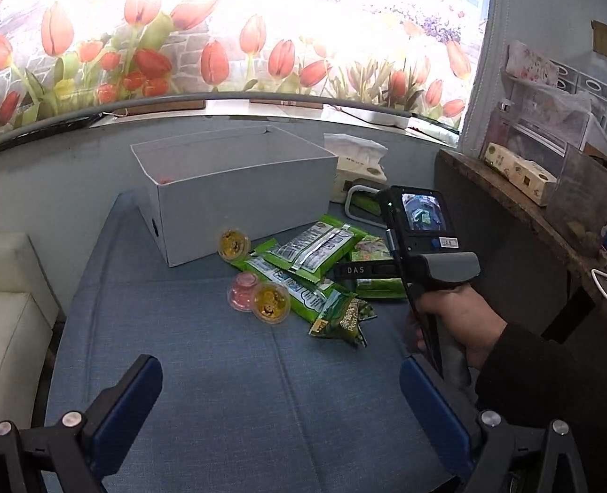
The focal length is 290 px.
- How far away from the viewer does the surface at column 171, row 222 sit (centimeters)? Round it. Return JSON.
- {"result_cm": 32}
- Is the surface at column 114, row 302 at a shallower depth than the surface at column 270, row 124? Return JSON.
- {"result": true}
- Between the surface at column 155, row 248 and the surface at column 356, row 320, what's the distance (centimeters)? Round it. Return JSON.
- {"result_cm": 30}
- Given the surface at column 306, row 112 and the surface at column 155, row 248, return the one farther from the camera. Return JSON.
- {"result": "surface at column 306, row 112"}
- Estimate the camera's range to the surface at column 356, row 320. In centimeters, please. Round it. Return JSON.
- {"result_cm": 29}
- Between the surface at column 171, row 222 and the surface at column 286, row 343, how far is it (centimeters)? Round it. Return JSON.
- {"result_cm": 20}
